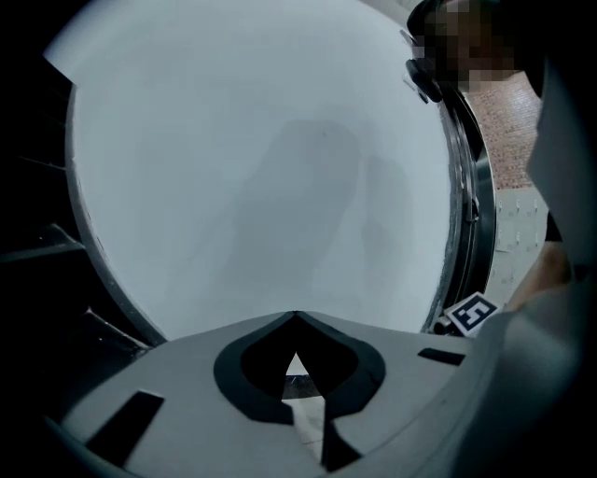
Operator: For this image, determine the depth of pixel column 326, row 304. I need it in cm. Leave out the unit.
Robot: 29.6
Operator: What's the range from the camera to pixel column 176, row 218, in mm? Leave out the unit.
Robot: 209
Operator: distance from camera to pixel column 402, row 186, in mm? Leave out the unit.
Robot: 341
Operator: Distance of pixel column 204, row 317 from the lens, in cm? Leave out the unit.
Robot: 22.8
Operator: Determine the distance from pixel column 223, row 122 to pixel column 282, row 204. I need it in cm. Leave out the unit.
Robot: 21.2
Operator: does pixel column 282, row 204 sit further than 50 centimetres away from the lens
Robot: no
